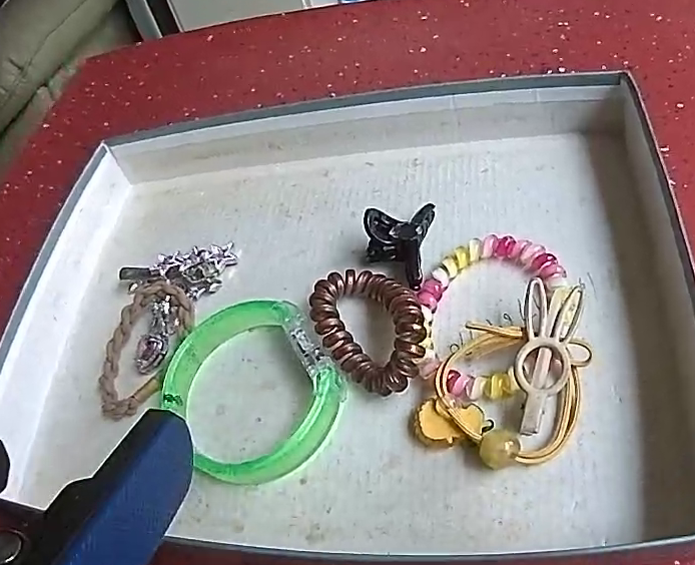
is the spot at (449, 463) closer than 80 millimetres to the camera
Yes or no? -> no
is the spot at (211, 153) closer than 500 millimetres to the camera
Yes or no? -> yes
is the spot at (243, 534) closer than 300 millimetres to the camera
Yes or no? -> yes
is the spot at (543, 444) closer than 140 millimetres to the camera
Yes or no? -> no
is the spot at (348, 294) closer than 500 millimetres to the camera
Yes or no? -> yes
is the spot at (336, 466) closer than 100 millimetres to the camera
Yes or no? -> no
How far is the spot at (676, 1) from me, looking through this camera? Give it in millimeters. -> 337
